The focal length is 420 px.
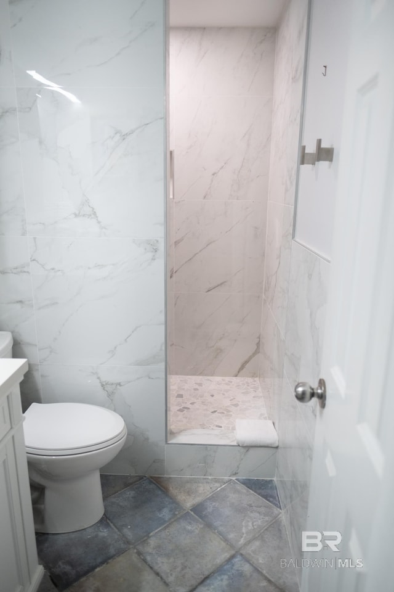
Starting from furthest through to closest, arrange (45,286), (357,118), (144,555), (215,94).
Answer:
(215,94) → (45,286) → (144,555) → (357,118)

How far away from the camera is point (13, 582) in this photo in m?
1.36

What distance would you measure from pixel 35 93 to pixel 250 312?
1860mm

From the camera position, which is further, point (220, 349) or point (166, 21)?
point (220, 349)

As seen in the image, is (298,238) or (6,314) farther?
(6,314)

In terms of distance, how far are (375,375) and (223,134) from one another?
7.57 ft

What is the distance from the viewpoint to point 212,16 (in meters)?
2.37

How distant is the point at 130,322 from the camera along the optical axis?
2059 millimetres

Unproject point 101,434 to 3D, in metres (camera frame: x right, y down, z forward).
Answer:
(-0.40, 0.58, 1.77)

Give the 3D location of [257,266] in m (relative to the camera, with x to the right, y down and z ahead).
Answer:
(0.41, -0.20, 2.88)

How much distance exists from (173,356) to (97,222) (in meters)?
1.38

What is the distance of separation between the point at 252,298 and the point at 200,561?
1.68 m

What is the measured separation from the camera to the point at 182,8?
89.3 inches

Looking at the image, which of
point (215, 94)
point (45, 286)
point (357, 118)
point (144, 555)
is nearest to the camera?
point (357, 118)

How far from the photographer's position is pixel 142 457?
2.20m

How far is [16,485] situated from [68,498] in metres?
0.52

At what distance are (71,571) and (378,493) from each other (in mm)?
1458

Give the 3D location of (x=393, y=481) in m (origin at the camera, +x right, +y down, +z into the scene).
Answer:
(0.29, 0.27, 0.61)

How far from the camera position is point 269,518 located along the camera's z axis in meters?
1.92

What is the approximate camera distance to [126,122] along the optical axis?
6.07 feet

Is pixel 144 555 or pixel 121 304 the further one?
pixel 121 304

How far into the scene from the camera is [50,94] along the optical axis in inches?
72.2

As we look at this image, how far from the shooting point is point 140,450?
2.19 metres
